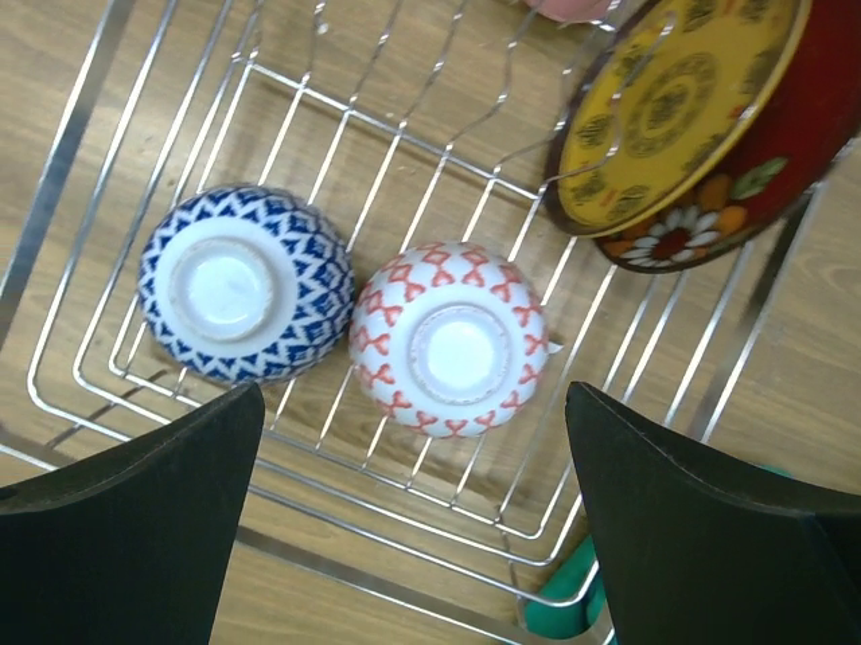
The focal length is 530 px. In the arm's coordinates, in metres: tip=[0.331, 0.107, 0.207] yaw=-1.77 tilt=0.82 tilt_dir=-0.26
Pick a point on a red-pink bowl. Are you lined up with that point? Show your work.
Red-pink bowl: pixel (451, 339)
Spot straight below the gripper: (406, 353)
Offset right in the picture ≈ 0.022 m
Offset up in the picture ≈ 0.007 m
Picture right, in the arm's axes = (cos(yaw), sin(yaw)) = (cos(-1.77), sin(-1.77)) = (-0.198, -0.980)
Picture up, in the arm's axes = (-sin(yaw), cos(yaw)) = (0.980, -0.198)
Move = offset right × picture right + offset up × picture up = 0.022 × (-0.198, -0.980) + 0.007 × (0.980, -0.198) = (0.003, -0.023) m
Target = tip + move = (0.331, 0.107) + (0.003, -0.023) = (0.334, 0.084) m
Distance to move = √(0.003² + (-0.023)²) = 0.023 m
Lined up (within 0.02 m)? 0.023 ≥ 0.02, so no
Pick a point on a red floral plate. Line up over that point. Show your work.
Red floral plate: pixel (778, 145)
Spot straight below the gripper: (406, 353)
Offset right in the picture ≈ 0.159 m
Offset up in the picture ≈ 0.091 m
Picture right, in the arm's axes = (cos(yaw), sin(yaw)) = (cos(-1.77), sin(-1.77)) = (-0.198, -0.980)
Picture up, in the arm's axes = (-sin(yaw), cos(yaw)) = (0.980, -0.198)
Move = offset right × picture right + offset up × picture up = 0.159 × (-0.198, -0.980) + 0.091 × (0.980, -0.198) = (0.058, -0.174) m
Target = tip + move = (0.331, 0.107) + (0.058, -0.174) = (0.389, -0.067) m
Distance to move = √(0.058² + (-0.174)²) = 0.183 m
Lined up before the move (within 0.02 m)? 0.183 ≥ 0.02, so no
